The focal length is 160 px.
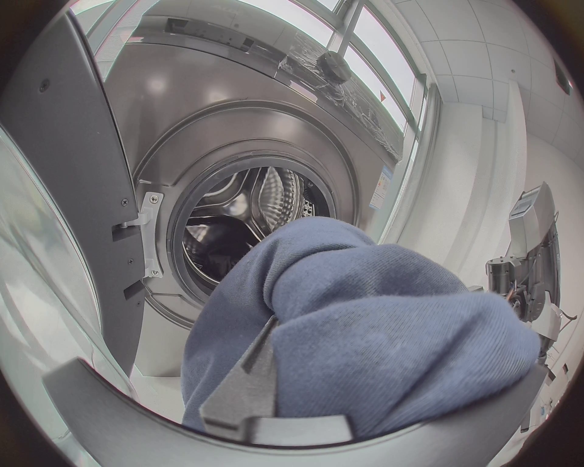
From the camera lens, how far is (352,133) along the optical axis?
0.248 metres

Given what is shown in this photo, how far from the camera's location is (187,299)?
0.234m

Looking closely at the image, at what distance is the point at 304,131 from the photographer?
21.6cm

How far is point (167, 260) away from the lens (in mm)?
193

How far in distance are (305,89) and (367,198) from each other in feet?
0.872

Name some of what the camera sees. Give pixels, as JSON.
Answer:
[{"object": "blue garment", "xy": [377, 322]}]

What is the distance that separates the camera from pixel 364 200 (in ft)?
1.129

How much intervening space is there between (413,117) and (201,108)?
2509 millimetres

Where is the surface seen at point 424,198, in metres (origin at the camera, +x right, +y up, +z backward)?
(1.886, 0.475, -1.790)

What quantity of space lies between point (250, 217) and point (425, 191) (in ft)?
8.039

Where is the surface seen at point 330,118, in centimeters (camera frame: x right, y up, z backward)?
(6.4, 18.5, -21.7)

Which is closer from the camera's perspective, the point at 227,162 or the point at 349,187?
the point at 227,162

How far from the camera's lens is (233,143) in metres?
0.181

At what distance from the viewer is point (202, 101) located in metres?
0.135

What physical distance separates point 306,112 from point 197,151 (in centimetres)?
16.3

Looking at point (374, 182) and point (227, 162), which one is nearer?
point (227, 162)

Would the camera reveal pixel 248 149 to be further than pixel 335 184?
No

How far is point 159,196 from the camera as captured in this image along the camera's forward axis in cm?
15.9
